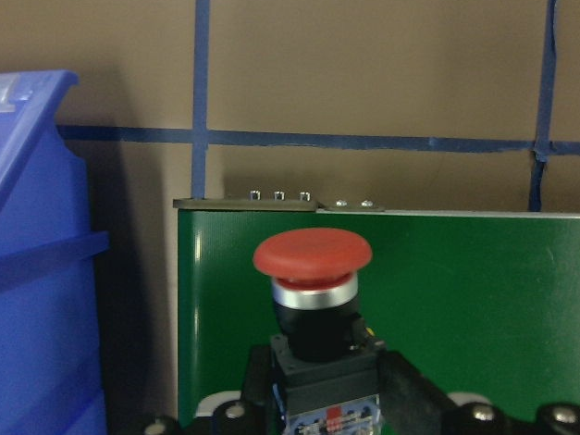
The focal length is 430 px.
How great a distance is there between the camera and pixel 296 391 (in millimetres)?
132

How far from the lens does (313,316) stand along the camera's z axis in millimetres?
139

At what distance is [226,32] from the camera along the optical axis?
29.4 cm

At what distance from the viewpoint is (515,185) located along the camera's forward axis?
304 mm

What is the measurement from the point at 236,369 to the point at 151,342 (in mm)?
97

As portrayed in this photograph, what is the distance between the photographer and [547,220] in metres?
0.24

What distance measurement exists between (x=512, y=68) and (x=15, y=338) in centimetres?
34.0

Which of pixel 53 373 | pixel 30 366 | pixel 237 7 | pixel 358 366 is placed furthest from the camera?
pixel 237 7

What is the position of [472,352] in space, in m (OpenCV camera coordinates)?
(0.103, 0.076, 0.242)

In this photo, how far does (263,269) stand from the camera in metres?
0.15

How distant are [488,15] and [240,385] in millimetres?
292

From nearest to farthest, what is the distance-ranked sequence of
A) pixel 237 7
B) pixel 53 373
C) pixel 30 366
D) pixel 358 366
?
pixel 358 366
pixel 30 366
pixel 53 373
pixel 237 7

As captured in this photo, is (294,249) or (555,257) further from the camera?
(555,257)

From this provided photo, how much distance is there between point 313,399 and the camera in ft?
0.44

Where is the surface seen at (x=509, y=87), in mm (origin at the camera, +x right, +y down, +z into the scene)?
(153, -91, 298)

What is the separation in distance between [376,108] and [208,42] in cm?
12.5

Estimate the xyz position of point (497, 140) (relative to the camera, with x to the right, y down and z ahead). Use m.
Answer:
(0.146, -0.054, 0.301)

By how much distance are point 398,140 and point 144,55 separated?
7.27 inches

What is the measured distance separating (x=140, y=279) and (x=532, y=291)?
0.25 metres

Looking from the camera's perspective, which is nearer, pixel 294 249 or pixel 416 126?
pixel 294 249

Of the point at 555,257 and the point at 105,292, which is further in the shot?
the point at 105,292

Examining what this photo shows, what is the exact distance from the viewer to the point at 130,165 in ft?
0.99

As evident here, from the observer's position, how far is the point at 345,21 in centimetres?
29.3
